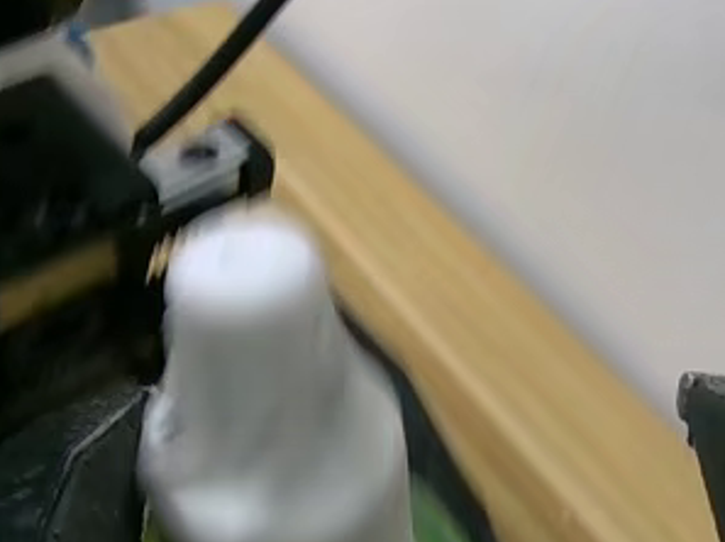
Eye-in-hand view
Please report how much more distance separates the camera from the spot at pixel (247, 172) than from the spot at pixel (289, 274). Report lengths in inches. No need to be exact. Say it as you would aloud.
three inches
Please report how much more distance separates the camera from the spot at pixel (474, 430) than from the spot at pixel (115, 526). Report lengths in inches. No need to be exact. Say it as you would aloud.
eleven inches
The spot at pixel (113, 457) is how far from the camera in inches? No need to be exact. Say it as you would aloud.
three inches
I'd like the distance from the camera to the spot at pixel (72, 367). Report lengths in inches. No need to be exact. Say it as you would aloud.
six inches
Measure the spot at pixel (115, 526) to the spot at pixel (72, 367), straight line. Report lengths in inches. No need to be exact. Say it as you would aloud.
three inches
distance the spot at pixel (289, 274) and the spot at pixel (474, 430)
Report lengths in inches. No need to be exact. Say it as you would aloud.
eleven inches
